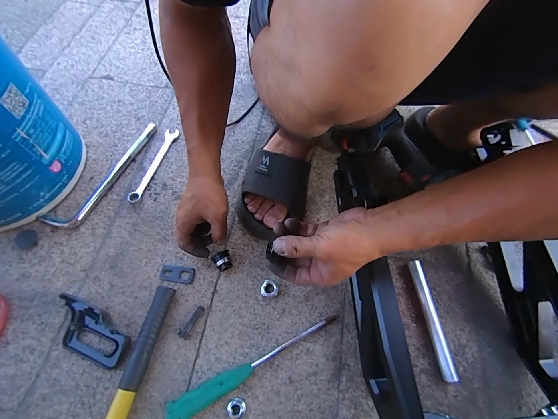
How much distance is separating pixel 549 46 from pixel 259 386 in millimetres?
486

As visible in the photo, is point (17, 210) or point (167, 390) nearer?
point (167, 390)

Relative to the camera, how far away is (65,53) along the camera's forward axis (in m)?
0.66

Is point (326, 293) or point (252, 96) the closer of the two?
point (326, 293)

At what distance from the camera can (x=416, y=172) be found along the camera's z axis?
0.48 meters

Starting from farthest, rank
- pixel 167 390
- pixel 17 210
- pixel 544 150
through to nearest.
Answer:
pixel 17 210 > pixel 167 390 > pixel 544 150

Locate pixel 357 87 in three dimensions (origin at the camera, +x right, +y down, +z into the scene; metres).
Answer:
(0.043, -0.067, 0.153)

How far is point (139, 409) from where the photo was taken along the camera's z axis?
1.188 feet

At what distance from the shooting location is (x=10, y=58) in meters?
0.37

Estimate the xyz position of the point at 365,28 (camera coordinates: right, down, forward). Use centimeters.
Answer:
(4.2, -8.7, 13.4)

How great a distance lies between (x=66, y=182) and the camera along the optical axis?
1.558 feet

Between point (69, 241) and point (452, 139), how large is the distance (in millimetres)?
675

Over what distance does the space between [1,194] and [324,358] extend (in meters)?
0.51

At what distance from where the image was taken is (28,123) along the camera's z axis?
389 millimetres

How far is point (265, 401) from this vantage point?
0.37 metres

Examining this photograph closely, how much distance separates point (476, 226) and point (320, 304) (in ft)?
0.82

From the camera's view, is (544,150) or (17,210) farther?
(17,210)

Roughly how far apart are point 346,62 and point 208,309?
0.38m

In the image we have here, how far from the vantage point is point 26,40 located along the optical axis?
0.67 meters

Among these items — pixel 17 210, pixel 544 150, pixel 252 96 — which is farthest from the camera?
pixel 252 96

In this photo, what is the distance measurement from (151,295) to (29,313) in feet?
0.56

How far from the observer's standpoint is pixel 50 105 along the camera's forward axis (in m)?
0.43

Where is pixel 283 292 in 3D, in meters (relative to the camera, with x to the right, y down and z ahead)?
(0.007, 0.129, 0.435)
